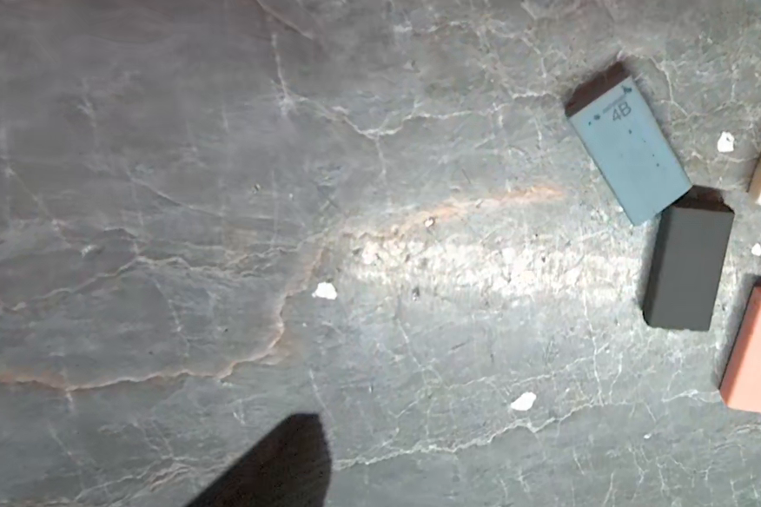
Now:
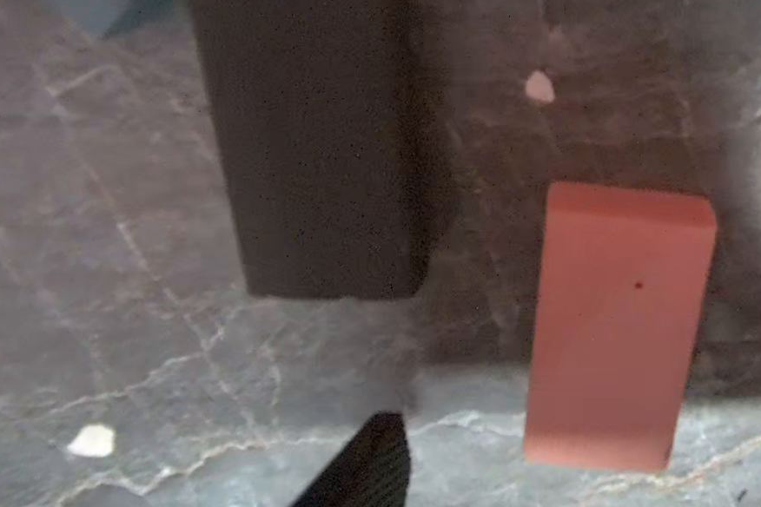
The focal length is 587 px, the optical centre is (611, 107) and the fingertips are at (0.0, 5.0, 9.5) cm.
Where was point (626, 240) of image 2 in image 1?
out of view
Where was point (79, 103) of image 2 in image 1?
[589, 243]
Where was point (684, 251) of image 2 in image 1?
out of view
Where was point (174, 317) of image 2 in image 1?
[588, 338]
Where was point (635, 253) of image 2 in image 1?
out of view
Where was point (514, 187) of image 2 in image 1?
[738, 288]
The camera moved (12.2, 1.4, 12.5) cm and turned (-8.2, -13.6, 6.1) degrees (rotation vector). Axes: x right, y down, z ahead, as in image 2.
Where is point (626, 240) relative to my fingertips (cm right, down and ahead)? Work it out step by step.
Match in image 1: out of view, so can't triangulate
Depth ~ 8.4 cm
Right of the camera = (x - centre x) * depth / focal length = (626 - 611) * 8.4 / 587 = 0.2 cm
Down from the camera = (y - centre y) * depth / focal length = (240 - 107) * 8.4 / 587 = 1.9 cm
From the fingertips = (right, down, depth) - fingertips = (0.2, 1.9, 8.4) - (0.0, 5.0, 9.5) = (0.2, -3.1, -1.1) cm
If I closed now, would that point be between the fingertips? no
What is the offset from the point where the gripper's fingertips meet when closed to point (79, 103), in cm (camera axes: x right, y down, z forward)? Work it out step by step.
Match in image 1: (589, 243)
Lens distortion: small
Corrected for the turn = (589, 243) rotated by (8.2, 13.6, -6.1) degrees = (739, 153)
Shift in x = 739 - 79 = 660 px
Pixels from centre = 739 - 611 = 128 px
Depth = (focal length * move right - pixels from centre * move ahead) / shift = (587 * 12.2 - 128 * 12.5) / 660 = (7161.4 - 1600) / 660 = 5561.4 / 660 = 8.4 cm
Right of the camera = (x - centre x) * depth / focal length = (79 - 611) * 8.4 / 587 = -7.6 cm
Down from the camera = (y - centre y) * depth / focal length = (103 - 107) * 8.4 / 587 = -0.1 cm
From the fingertips = (right, down, depth) - fingertips = (-7.6, -0.1, 8.4) - (0.0, 5.0, 9.5) = (-7.6, -5.1, -1.1) cm
If I closed now, would that point be between the fingertips? no
